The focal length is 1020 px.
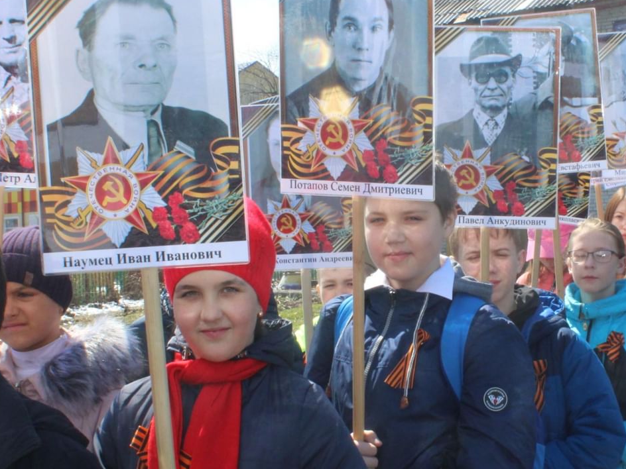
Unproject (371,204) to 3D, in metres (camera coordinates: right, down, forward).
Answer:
(0.19, -0.10, 3.25)

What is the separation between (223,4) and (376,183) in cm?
87

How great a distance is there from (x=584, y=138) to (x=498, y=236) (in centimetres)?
93

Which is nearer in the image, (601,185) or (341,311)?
(341,311)

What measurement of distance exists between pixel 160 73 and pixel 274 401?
31.8 inches

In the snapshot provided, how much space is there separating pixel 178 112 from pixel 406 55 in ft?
3.13

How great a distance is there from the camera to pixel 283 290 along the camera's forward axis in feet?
74.7

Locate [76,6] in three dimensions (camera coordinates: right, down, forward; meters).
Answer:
(-0.54, -0.52, 2.40)

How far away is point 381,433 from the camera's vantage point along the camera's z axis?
287 cm

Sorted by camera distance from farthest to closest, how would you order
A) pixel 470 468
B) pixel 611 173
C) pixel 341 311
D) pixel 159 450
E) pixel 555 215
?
pixel 611 173, pixel 555 215, pixel 341 311, pixel 470 468, pixel 159 450

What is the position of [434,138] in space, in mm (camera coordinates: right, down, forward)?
(368, -291, 3070)

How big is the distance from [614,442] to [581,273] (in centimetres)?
87

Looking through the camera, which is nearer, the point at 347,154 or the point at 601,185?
the point at 347,154

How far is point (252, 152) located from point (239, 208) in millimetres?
2906

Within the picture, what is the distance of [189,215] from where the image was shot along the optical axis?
7.79 feet

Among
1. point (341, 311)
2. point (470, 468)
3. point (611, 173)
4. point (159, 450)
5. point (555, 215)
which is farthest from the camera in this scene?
point (611, 173)

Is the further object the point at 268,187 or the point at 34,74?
the point at 268,187

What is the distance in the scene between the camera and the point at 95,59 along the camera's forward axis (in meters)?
2.40

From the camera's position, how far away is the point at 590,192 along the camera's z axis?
5.23 metres

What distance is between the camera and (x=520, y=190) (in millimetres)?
3930

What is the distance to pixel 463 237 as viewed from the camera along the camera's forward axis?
4.52 meters

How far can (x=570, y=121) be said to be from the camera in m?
4.70

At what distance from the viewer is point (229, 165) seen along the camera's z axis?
2.39 m
